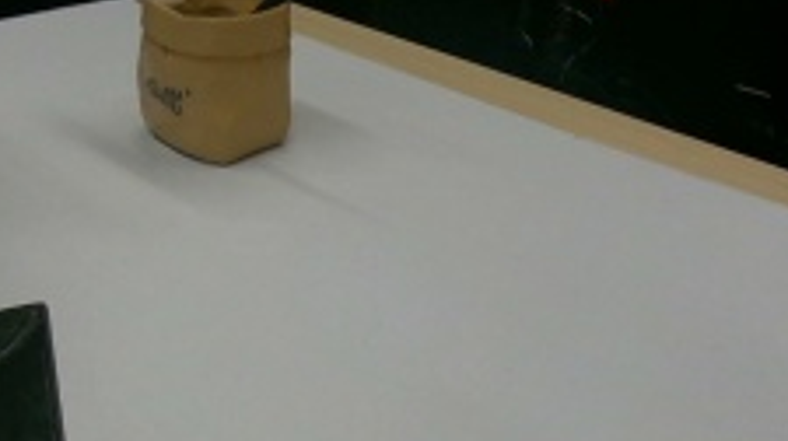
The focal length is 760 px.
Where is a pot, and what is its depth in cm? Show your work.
Pixel: (215, 68)
Opposite edges: (138, 70), (288, 70)
Apparent size = 288 - 138 = 150 px
Actual size ~ 7.8 cm
Distance from the camera = focal length * actual size / apparent size = 760 * 7.8 / 150 = 39.5 cm
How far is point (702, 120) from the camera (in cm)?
184.0
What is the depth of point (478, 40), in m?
1.67
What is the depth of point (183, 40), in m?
0.36
